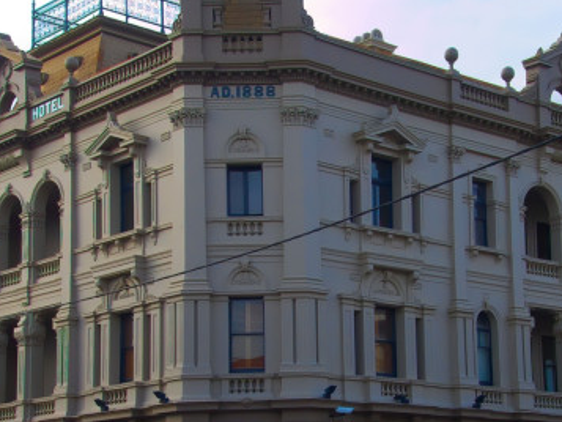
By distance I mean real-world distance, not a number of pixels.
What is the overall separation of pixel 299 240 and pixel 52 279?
29.4ft

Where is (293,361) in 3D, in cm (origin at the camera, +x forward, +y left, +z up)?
(3168, -31, -373)

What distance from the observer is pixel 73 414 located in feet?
117

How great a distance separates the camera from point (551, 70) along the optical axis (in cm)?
4068

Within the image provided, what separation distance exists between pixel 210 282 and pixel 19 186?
995cm

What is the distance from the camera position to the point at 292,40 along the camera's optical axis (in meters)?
33.4

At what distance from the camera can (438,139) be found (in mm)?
36572

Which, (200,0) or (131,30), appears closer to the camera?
(200,0)

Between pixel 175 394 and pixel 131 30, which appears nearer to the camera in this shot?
pixel 175 394

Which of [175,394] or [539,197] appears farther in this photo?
[539,197]

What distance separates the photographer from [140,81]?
34.3m

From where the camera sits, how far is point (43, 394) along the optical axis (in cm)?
3839

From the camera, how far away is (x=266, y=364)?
32.0 meters

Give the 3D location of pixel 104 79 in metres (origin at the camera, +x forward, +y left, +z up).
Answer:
(36.57, 4.96, 3.70)

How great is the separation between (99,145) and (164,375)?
23.3ft

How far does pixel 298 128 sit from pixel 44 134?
9238mm

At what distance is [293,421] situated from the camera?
31.3 metres

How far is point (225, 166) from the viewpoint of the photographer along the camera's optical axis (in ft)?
108

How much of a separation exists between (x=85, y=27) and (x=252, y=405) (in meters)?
16.4

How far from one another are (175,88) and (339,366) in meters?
8.34

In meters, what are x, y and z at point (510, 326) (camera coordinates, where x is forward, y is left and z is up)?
(36.93, -6.68, -3.36)
